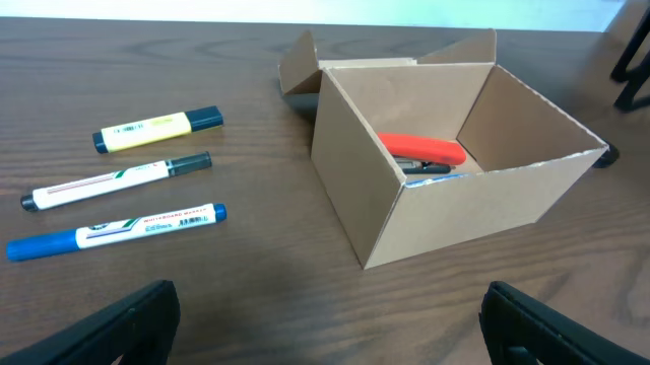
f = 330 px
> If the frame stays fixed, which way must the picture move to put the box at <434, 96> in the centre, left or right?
left
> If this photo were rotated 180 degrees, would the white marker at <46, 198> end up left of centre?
no
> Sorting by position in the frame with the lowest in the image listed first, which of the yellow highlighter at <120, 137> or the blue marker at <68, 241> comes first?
the blue marker
